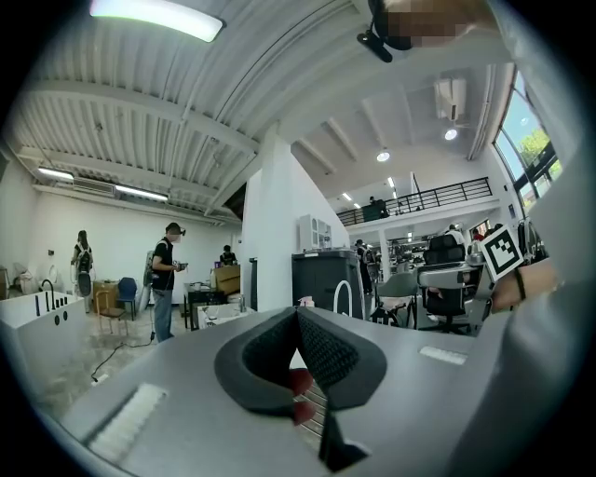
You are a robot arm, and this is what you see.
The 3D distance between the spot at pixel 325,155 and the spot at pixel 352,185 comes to 7 ft.
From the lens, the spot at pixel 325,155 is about 21 ft away.
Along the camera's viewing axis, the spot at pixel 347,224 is 25 ft out.
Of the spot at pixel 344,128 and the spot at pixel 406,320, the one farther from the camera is the spot at pixel 344,128.
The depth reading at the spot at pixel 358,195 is 26 ft.
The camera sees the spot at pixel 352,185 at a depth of 24 ft.
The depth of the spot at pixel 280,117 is 5 ft.
